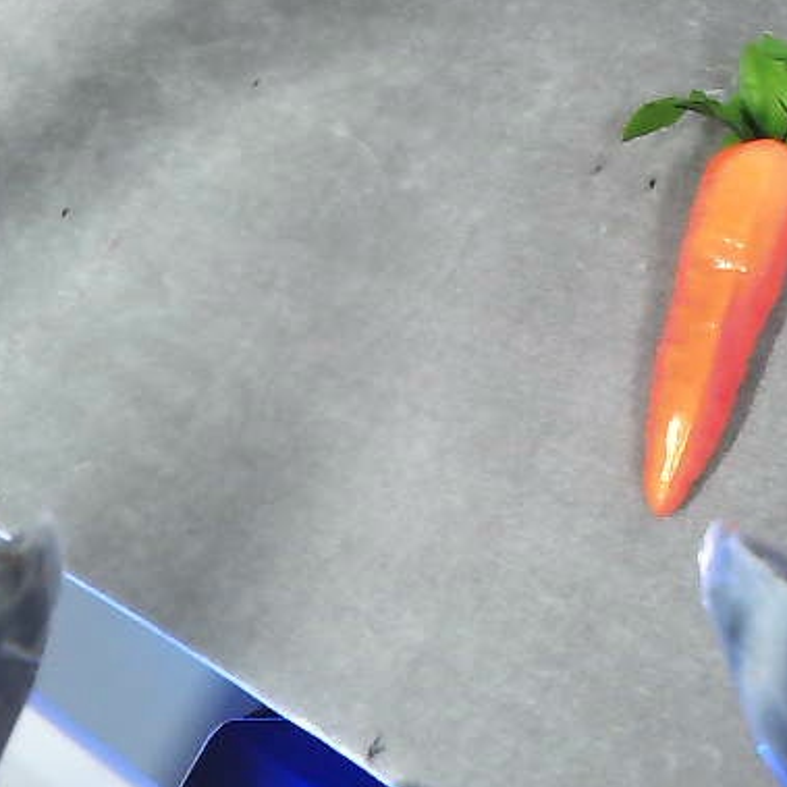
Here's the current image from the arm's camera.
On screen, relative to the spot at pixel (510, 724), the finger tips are higher.
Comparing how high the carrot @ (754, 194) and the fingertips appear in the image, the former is higher.
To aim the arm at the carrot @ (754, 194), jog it 131 millimeters right and 9 millimeters up.
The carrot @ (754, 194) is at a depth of 336 millimeters.
